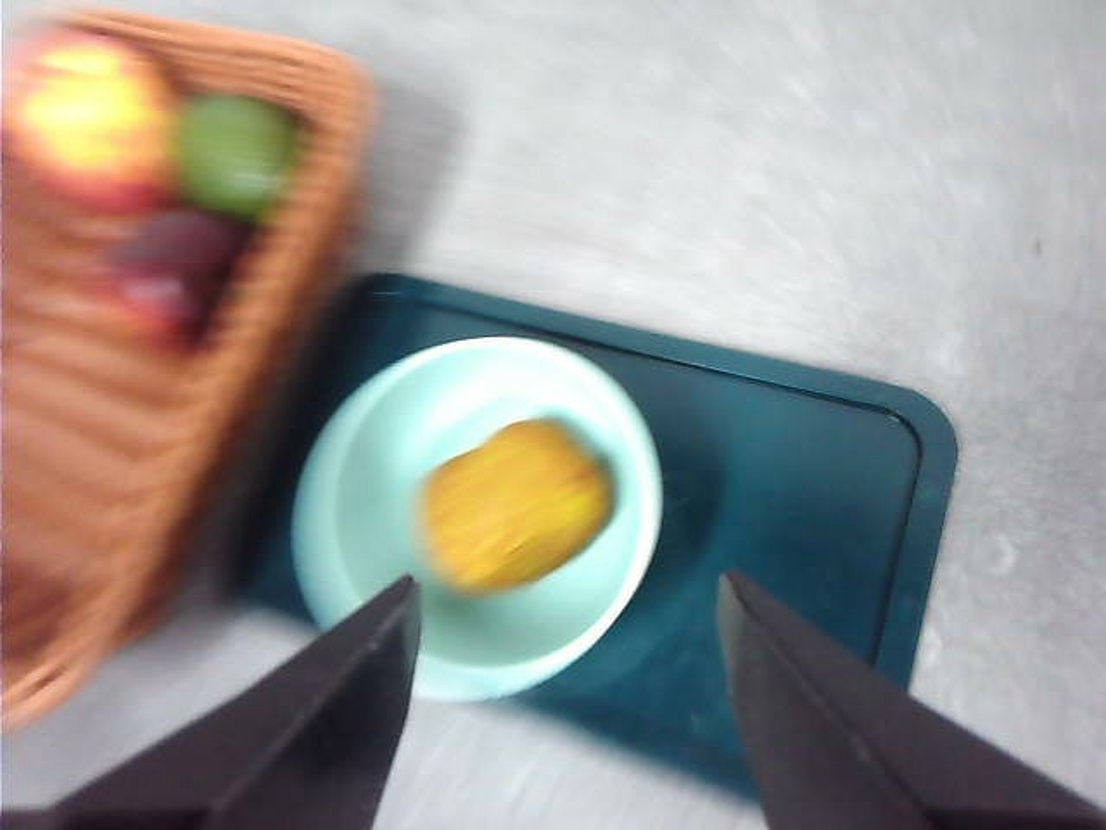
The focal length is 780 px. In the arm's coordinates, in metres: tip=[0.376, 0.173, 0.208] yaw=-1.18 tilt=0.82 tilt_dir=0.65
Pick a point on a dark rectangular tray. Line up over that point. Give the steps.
Dark rectangular tray: pixel (807, 476)
Spot straight below the gripper: (692, 687)
Offset right in the picture ~ 0.048 m
Offset up in the picture ~ 0.075 m
Picture right, in the arm's axes = (cos(yaw), sin(yaw)) = (cos(-1.18), sin(-1.18)) = (0.381, -0.925)
Picture up, in the arm's axes = (-sin(yaw), cos(yaw)) = (0.925, 0.381)
Move = offset right * picture right + offset up * picture up = 0.048 * (0.381, -0.925) + 0.075 * (0.925, 0.381) = (0.088, -0.016) m
Goal = tip + move = (0.376, 0.173) + (0.088, -0.016) = (0.464, 0.157) m
Distance to move = sqrt(0.088**2 + (-0.016)**2) = 0.089 m
Lined up before the move (within 0.02 m)? 0.089 >= 0.02, so no
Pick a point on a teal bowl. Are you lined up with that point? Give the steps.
Teal bowl: pixel (439, 402)
Spot straight below the gripper: (692, 687)
Offset right in the picture ~ -0.090 m
Offset up in the picture ~ 0.104 m
Picture right, in the arm's axes = (cos(yaw), sin(yaw)) = (cos(-1.18), sin(-1.18)) = (0.381, -0.925)
Picture up, in the arm's axes = (-sin(yaw), cos(yaw)) = (0.925, 0.381)
Move = offset right * picture right + offset up * picture up = -0.090 * (0.381, -0.925) + 0.104 * (0.925, 0.381) = (0.062, 0.123) m
Goal = tip + move = (0.376, 0.173) + (0.062, 0.123) = (0.438, 0.296) m
Distance to move = sqrt(0.062**2 + 0.123**2) = 0.138 m
Lined up (within 0.02 m)? 0.138 >= 0.02, so no
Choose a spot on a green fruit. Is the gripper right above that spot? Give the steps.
Green fruit: pixel (235, 139)
Spot straight below the gripper: (692, 687)
Offset right in the picture ~ -0.168 m
Offset up in the picture ~ 0.210 m
Picture right, in the arm's axes = (cos(yaw), sin(yaw)) = (cos(-1.18), sin(-1.18)) = (0.381, -0.925)
Picture up, in the arm's axes = (-sin(yaw), cos(yaw)) = (0.925, 0.381)
Move = offset right * picture right + offset up * picture up = -0.168 * (0.381, -0.925) + 0.210 * (0.925, 0.381) = (0.130, 0.235) m
Goal = tip + move = (0.376, 0.173) + (0.130, 0.235) = (0.506, 0.408) m
Distance to move = sqrt(0.130**2 + 0.235**2) = 0.269 m
Lined up (within 0.02 m)? 0.269 >= 0.02, so no
